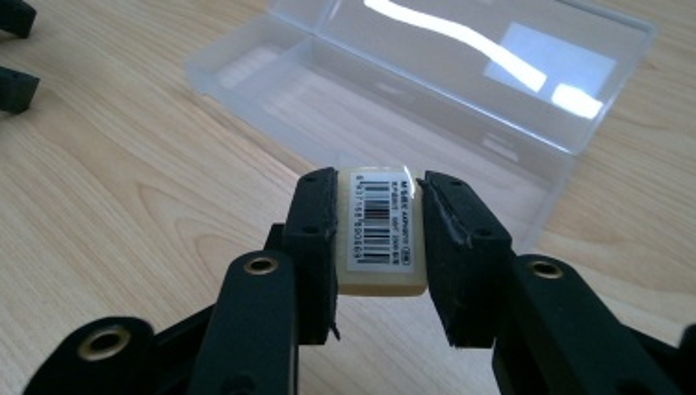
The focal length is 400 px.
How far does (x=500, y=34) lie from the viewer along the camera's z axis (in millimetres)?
217

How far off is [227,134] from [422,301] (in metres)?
0.14

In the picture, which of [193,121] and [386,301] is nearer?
[386,301]

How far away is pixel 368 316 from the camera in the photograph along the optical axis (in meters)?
0.17

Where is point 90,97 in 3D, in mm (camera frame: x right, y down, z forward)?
(-156, -61, 241)

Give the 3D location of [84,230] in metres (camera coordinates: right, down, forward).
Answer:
(-0.123, 0.016, 0.187)

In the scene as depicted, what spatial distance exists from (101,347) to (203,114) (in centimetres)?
19.8

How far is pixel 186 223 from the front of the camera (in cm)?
19.2

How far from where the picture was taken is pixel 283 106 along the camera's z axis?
24.2 centimetres

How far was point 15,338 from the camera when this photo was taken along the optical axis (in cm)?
15.8

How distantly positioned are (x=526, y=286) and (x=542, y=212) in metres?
0.15

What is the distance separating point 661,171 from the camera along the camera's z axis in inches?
8.75

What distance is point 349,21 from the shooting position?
0.25 meters

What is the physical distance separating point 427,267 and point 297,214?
0.03 m

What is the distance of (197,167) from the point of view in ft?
0.70

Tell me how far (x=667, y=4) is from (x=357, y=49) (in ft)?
0.93

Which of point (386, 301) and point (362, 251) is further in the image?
point (386, 301)

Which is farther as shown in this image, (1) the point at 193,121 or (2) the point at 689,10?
(2) the point at 689,10

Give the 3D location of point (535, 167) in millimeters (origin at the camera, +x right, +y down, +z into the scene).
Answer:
(103, -16, 221)

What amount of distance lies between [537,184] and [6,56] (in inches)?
13.37

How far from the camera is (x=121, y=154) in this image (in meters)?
0.22

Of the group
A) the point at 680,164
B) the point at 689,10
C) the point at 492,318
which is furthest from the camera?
the point at 689,10

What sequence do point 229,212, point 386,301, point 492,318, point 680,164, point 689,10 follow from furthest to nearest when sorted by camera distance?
point 689,10, point 680,164, point 229,212, point 386,301, point 492,318
